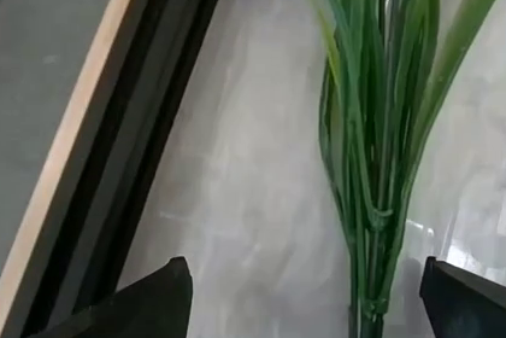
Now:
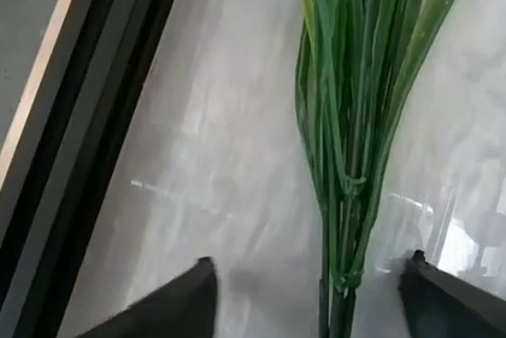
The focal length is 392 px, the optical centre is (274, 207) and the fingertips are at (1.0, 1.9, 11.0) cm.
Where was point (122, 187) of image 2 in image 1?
[152, 222]
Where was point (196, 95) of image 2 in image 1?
[224, 134]
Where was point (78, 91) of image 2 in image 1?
[118, 129]
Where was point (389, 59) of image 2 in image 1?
[407, 102]
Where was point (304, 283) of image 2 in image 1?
[331, 306]
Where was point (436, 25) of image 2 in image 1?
[453, 70]
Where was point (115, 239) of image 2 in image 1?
[145, 267]
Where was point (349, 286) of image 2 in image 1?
[378, 313]
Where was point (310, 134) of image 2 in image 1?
[336, 170]
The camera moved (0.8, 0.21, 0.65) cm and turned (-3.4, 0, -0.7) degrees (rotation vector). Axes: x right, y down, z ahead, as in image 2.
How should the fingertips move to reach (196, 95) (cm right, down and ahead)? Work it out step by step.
In image 1: (224, 134)
Lens distortion: small
With the camera's turn undone = (224, 134) rotated by (3.4, 0, 0.7) degrees = (224, 109)
Disparity in x = 224 − 196 = 28 px
Pixels from centre = 224 − 274 = -50 px
Depth = (focal length × move right − pixels from centre × move ahead) ÷ disparity = (392 × 0.8 − (-50) × 0.65) ÷ 28 = (313.6 − (-32.5)) ÷ 28 = 346.1 ÷ 28 = 12.4 cm
Right of the camera = (x − centre x) × depth ÷ focal length = (196 − 274) × 12.4 ÷ 392 = -2.5 cm
Down from the camera = (y − centre y) × depth ÷ focal length = (95 − 207) × 12.4 ÷ 392 = -3.5 cm
From the fingertips = (right, down, depth) − fingertips = (-2.5, -3.5, 12.4) − (1.0, 1.9, 11.0) = (-3.5, -5.4, 1.4) cm
Between the fingers? no
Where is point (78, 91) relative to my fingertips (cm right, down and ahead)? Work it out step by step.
In image 1: (118, 129)
Lens distortion: small
With the camera's turn undone = (118, 129) rotated by (3.4, 0, 0.7) degrees = (117, 103)
Disparity in x = 117 − 78 = 39 px
Pixels from centre = 117 − 274 = -157 px
Depth = (focal length × move right − pixels from centre × move ahead) ÷ disparity = (392 × 0.8 − (-157) × 0.65) ÷ 39 = (313.6 − (-102.05)) ÷ 39 = 415.65 ÷ 39 = 10.7 cm
Right of the camera = (x − centre x) × depth ÷ focal length = (78 − 274) × 10.7 ÷ 392 = -5.3 cm
Down from the camera = (y − centre y) × depth ÷ focal length = (91 − 207) × 10.7 ÷ 392 = -3.2 cm
From the fingertips = (right, down, depth) − fingertips = (-5.3, -3.2, 10.7) − (1.0, 1.9, 11.0) = (-6.3, -5.1, -0.3) cm
Between the fingers? no
